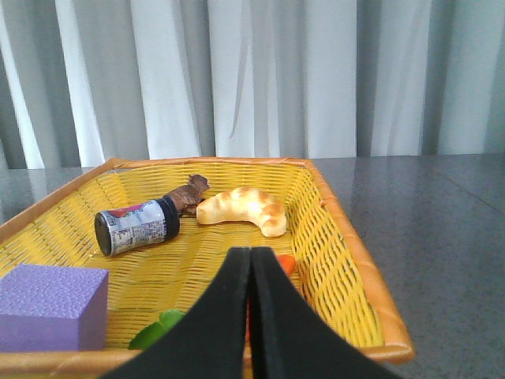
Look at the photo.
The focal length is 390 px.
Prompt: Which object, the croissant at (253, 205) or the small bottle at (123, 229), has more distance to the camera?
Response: croissant

